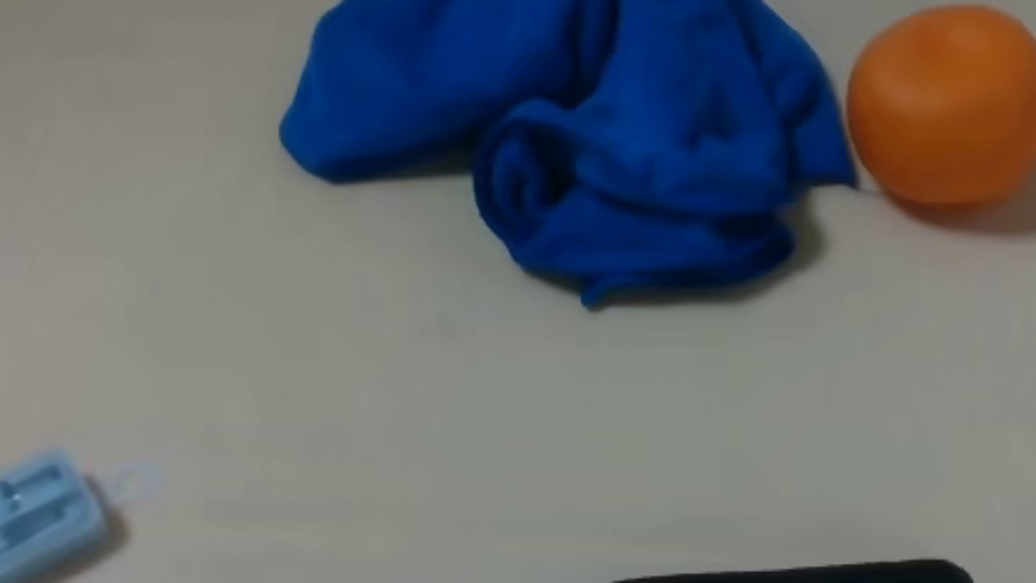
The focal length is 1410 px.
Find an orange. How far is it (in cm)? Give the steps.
Location: (953, 87)
Endpoints: (951, 8), (951, 205)
Size in pixels = 205 − 8 = 197 px
True size ≈ 7.0 cm
Distance = focal length × true size ÷ size in pixels = 1410 × 7.0 ÷ 197 = 50.1 cm
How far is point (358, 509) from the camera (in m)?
0.46
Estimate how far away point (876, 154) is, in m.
0.52
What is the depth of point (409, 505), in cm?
45.6
